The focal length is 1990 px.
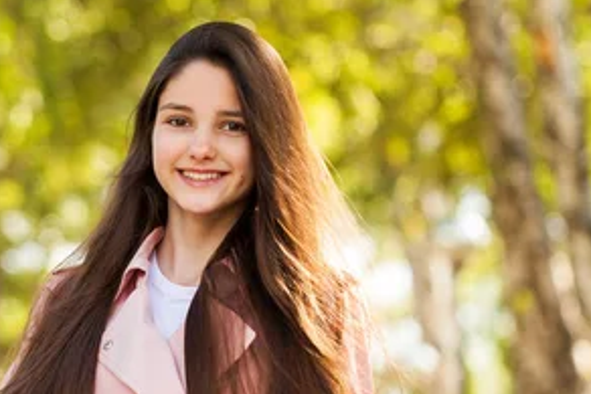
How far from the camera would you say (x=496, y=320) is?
156 feet

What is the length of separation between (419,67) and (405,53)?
23cm

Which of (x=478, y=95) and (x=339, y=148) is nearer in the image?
(x=478, y=95)

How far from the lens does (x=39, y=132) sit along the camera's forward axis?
21225 mm

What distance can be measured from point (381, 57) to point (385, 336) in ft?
56.5

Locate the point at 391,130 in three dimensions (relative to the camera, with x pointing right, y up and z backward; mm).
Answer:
(1021, 709, -21184)

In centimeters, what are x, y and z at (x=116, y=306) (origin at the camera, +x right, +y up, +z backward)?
(-35, -21, -384)

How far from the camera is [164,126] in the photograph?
3.93 meters

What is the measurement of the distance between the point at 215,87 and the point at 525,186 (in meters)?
12.4

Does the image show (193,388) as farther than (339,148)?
No

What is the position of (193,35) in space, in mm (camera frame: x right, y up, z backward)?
(-204, 323, -3968)

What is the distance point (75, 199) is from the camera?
89.5 feet

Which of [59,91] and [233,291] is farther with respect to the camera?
[59,91]

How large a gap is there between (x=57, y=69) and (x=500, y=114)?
13.6 ft

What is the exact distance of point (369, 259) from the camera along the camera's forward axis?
165 inches

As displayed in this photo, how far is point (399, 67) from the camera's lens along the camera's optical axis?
69.4 ft

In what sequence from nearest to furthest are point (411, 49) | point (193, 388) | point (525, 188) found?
point (193, 388) < point (525, 188) < point (411, 49)

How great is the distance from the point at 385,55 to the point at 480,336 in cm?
3050

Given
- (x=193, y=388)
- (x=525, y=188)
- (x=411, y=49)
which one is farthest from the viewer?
(x=411, y=49)

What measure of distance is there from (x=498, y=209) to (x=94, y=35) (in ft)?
16.2

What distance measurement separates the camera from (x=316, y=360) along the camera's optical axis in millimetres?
3672

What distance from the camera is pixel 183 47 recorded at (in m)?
3.96

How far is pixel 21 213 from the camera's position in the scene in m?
26.7
